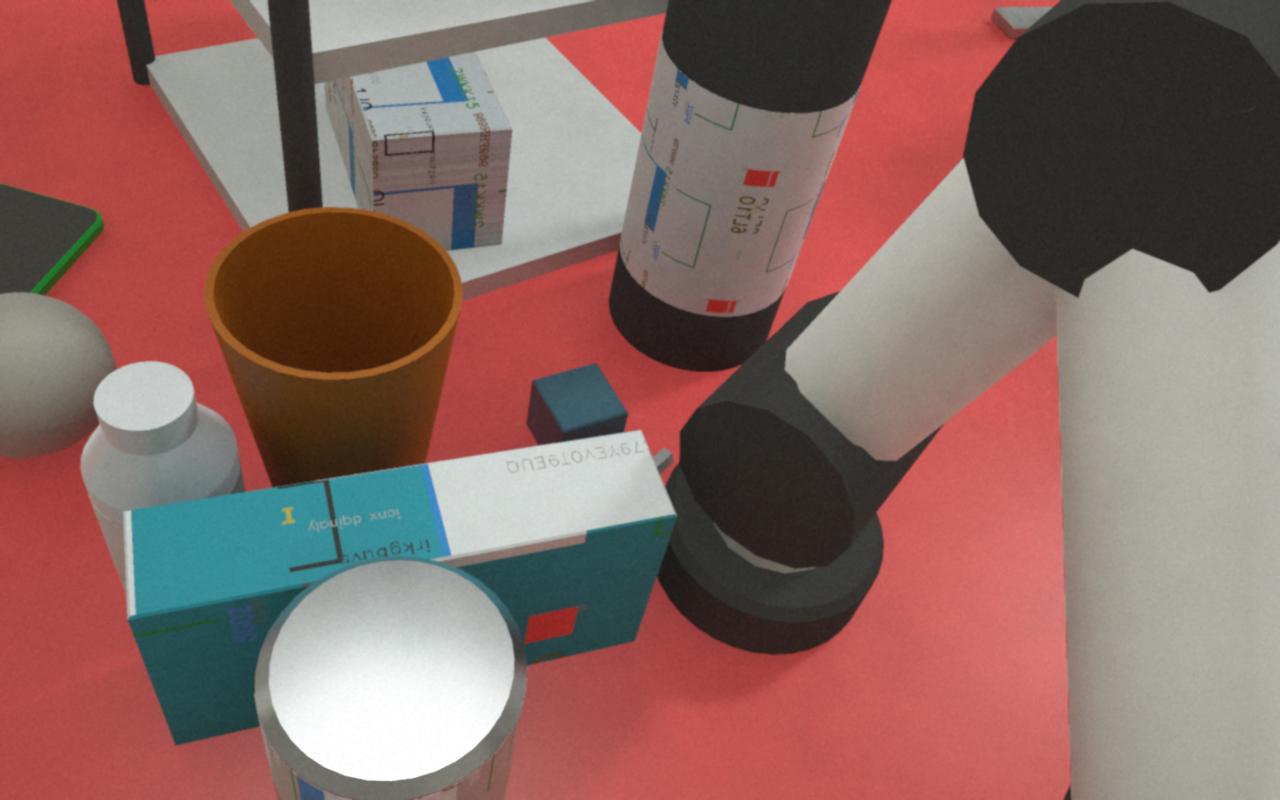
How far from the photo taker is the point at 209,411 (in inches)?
14.82

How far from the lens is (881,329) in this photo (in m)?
0.324

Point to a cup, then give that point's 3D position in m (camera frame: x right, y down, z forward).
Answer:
(335, 322), at (-0.126, -0.032, 0.439)

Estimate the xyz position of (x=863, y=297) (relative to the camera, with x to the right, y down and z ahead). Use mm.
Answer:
(70, -32, 331)

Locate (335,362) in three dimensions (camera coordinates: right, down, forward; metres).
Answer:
(-0.130, -0.016, 0.453)

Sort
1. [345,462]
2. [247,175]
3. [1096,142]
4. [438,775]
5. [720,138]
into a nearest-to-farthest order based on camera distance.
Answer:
[1096,142] → [438,775] → [345,462] → [720,138] → [247,175]

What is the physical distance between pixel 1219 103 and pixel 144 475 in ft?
1.063

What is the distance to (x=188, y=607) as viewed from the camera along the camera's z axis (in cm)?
31.5

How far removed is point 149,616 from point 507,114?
0.406 metres

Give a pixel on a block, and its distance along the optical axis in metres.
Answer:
(574, 406), 0.469 metres

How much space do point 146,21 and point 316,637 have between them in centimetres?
44.8

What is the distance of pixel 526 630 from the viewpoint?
15.56 inches

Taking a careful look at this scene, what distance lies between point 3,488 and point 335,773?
0.815 ft

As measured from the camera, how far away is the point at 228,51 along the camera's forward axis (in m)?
0.631

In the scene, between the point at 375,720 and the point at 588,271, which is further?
the point at 588,271

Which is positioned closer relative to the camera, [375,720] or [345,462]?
[375,720]

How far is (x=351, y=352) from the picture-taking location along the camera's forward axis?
0.451m

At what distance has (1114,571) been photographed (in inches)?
10.43

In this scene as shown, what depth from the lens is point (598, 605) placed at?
1.308 feet
